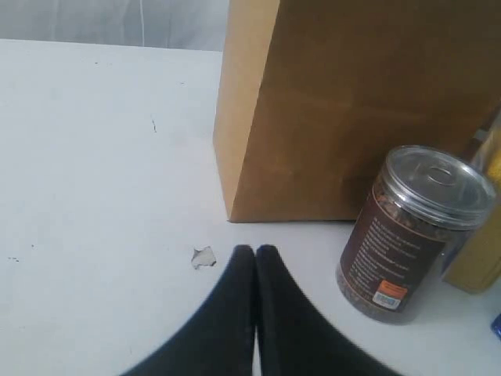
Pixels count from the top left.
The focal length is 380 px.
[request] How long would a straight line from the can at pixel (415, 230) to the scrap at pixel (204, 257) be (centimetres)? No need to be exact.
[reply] ~17cm
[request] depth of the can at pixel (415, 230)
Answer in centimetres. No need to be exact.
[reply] ~25cm
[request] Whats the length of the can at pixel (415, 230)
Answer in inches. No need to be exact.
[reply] ~5in
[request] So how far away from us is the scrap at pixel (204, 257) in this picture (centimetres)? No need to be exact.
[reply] ~33cm
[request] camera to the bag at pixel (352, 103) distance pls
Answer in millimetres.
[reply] ~292mm
